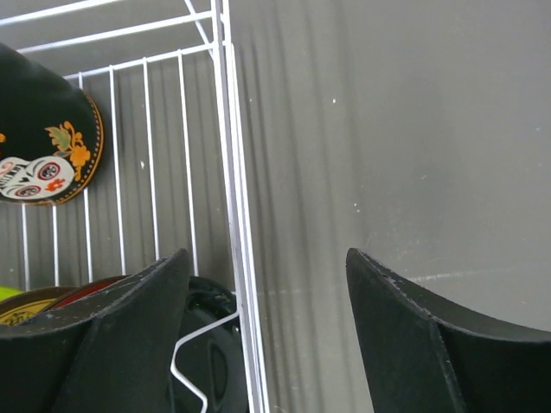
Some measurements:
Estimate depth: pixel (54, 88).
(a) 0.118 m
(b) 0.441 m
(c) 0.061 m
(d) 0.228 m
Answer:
(d) 0.228 m
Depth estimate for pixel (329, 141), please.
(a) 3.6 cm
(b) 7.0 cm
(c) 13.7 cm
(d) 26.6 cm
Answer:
(d) 26.6 cm
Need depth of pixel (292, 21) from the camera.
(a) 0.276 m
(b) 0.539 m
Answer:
(a) 0.276 m
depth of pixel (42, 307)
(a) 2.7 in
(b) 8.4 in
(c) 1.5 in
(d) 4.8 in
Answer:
(b) 8.4 in
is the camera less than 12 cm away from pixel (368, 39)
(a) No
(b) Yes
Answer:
(a) No
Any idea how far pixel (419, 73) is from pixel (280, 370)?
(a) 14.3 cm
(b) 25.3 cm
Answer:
(b) 25.3 cm
